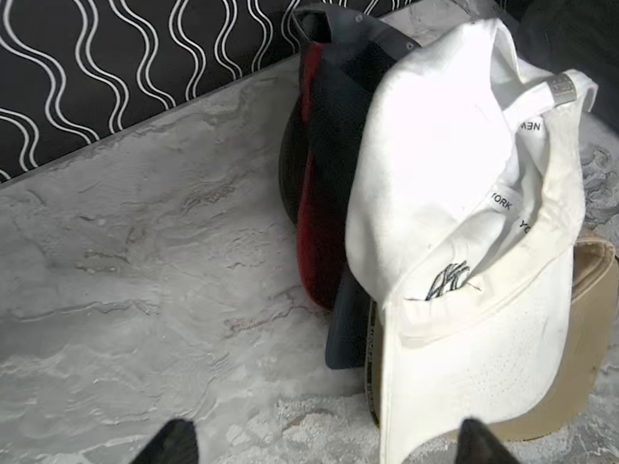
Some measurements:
1. How far is the white cap from where the picture was taken, in centimetres? Reply in plain English.
I'd estimate 20.0 centimetres.
2. How long is the white cap please, in centimetres? Reply in plain English.
25.4 centimetres.
